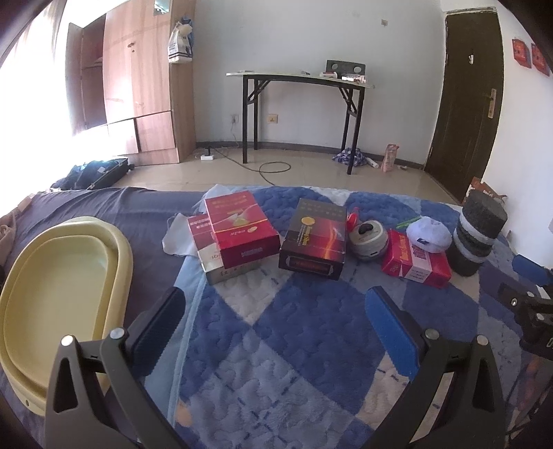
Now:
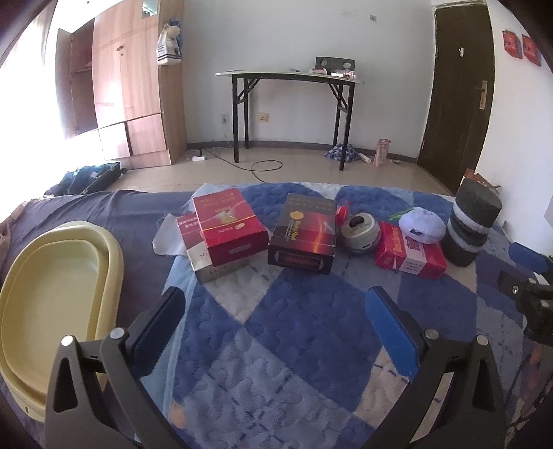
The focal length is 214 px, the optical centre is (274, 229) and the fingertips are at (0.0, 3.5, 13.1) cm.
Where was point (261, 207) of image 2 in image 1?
[271, 209]
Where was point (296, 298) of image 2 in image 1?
[304, 302]
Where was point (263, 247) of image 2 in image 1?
[275, 251]
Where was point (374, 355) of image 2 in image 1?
[378, 360]
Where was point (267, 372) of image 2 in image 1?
[274, 374]
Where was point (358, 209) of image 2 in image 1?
[366, 216]
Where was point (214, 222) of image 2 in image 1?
[226, 224]
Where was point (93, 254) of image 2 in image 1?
[101, 251]
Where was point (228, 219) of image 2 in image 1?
[240, 222]
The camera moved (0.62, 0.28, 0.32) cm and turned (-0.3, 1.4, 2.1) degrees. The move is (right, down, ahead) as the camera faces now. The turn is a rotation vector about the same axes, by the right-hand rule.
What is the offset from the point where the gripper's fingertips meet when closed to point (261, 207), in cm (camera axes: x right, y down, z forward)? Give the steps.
In image 1: (271, 209)
Lens distortion: small
Corrected for the turn = (271, 209) rotated by (0.3, -1.4, -2.1) degrees = (265, 208)
Disparity in x = 265 - 261 = 4 px, too small to triangulate
Depth by eye ~ 28.4 cm
Right of the camera = (x - centre x) * depth / focal length = (261 - 274) * 28.4 / 214 = -1.7 cm
Down from the camera = (y - centre y) * depth / focal length = (207 - 229) * 28.4 / 214 = -2.9 cm
From the fingertips = (right, down, depth) - fingertips = (-1.7, -2.9, 28.4) - (0.0, 3.5, 13.1) = (-1.7, -6.4, 15.3) cm
Is that point where the fingertips would close? no
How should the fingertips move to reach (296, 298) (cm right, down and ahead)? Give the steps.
In image 1: (304, 302)
Lens distortion: small
Corrected for the turn = (304, 302) rotated by (0.3, -1.4, -2.1) degrees = (301, 299)
Disparity in x = 301 - 296 = 5 px, too small to triangulate
Depth by eye ~ 19.1 cm
Right of the camera ~ 2.0 cm
Down from the camera ~ 6.4 cm
From the fingertips = (right, down, depth) - fingertips = (2.0, 6.4, 19.1) - (0.0, 3.5, 13.1) = (2.0, 2.9, 6.0) cm
Is that point where the fingertips would close? no
